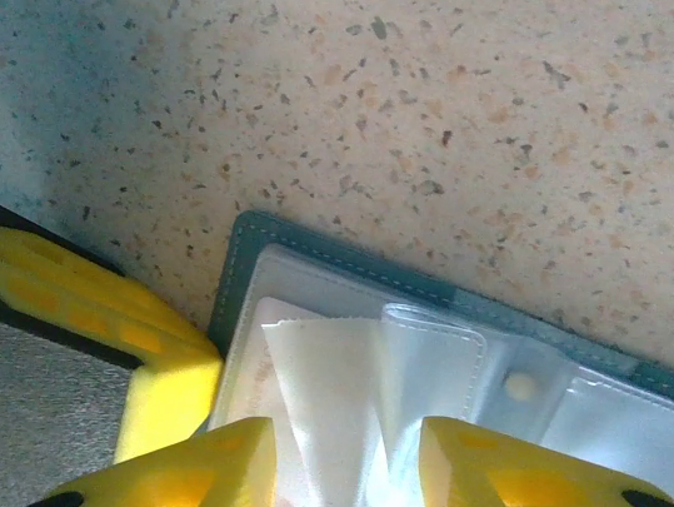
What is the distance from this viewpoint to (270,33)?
0.394ft

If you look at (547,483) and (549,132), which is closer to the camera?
(547,483)

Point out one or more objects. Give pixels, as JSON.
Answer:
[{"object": "clear inner pockets", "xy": [438, 354]}]

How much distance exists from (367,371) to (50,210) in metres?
0.106

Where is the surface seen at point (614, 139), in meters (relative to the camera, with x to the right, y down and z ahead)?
(0.059, -0.024, 0.104)

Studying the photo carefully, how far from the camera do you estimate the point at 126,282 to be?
5.30 inches

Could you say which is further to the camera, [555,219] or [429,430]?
[555,219]

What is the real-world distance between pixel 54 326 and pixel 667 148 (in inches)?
4.95

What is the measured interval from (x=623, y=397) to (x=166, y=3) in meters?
0.144

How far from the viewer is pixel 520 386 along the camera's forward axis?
0.111 meters

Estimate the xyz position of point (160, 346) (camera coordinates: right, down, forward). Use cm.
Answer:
(-3.9, 2.1, 10.9)

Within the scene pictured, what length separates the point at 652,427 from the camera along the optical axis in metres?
0.103

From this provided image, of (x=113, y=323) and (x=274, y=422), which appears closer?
(x=113, y=323)

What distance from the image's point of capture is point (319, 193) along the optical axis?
123mm

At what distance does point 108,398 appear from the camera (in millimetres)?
90

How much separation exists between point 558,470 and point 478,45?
8.6cm

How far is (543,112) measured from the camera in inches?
4.20

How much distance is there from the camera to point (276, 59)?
12.1 centimetres
